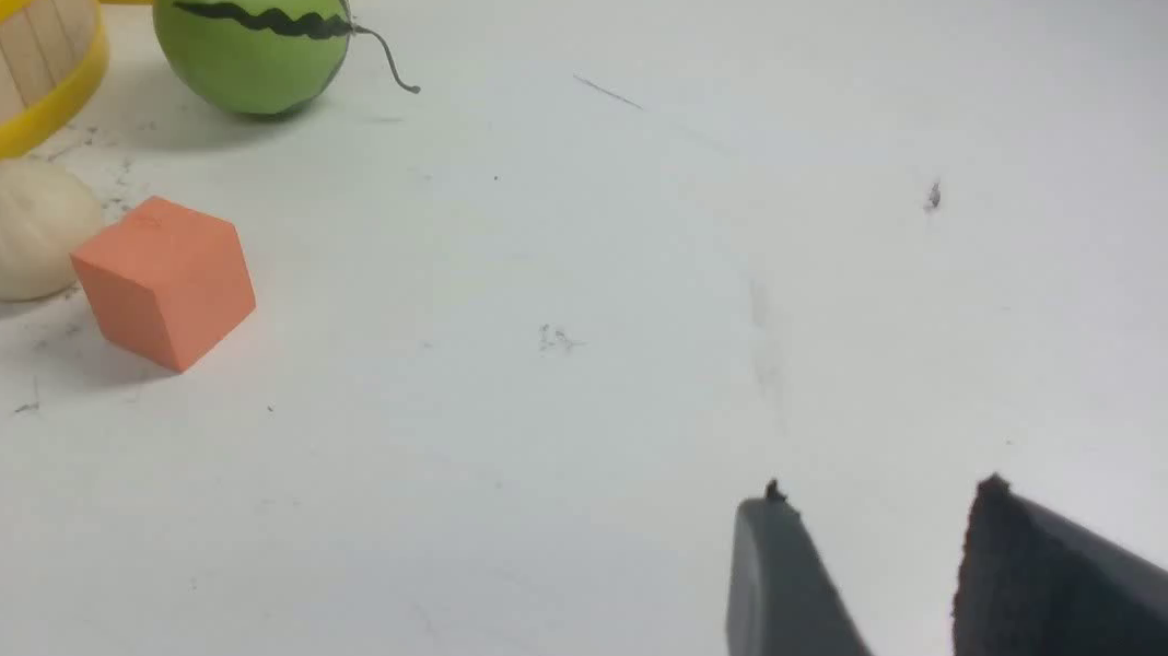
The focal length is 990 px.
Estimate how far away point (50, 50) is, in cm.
40.7
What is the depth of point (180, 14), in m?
0.370
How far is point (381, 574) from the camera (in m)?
0.254
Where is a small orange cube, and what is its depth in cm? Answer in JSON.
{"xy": [159, 266], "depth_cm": 29.4}
